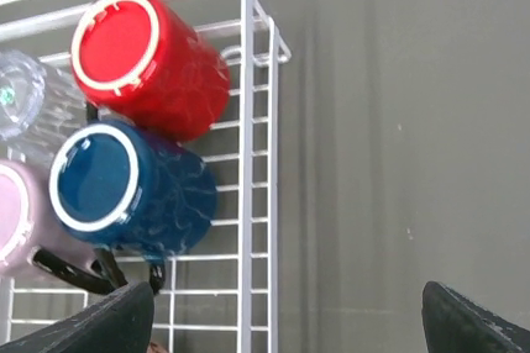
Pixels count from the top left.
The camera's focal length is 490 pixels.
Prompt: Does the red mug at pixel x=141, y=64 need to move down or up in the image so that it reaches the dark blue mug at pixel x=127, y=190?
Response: down

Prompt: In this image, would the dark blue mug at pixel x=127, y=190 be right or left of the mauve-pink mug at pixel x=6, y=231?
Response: right

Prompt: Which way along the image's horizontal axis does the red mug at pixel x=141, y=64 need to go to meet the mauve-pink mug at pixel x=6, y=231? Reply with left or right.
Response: left

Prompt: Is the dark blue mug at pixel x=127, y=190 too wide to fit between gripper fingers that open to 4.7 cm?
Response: Yes

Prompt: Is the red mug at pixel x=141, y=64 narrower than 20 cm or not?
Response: Yes

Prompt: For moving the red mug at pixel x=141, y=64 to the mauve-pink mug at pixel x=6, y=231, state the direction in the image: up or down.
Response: down

